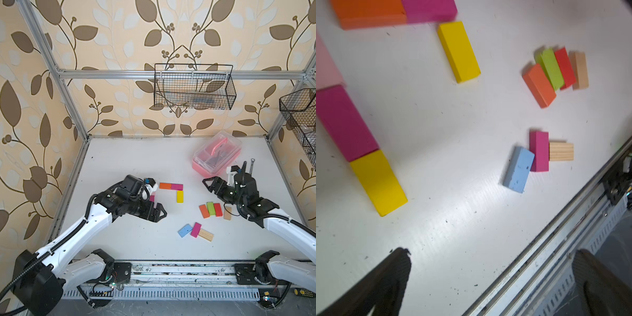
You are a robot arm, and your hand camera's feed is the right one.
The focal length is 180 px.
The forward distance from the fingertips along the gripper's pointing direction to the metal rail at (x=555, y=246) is 14.7cm.
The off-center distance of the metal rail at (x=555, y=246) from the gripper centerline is 11.0cm right.
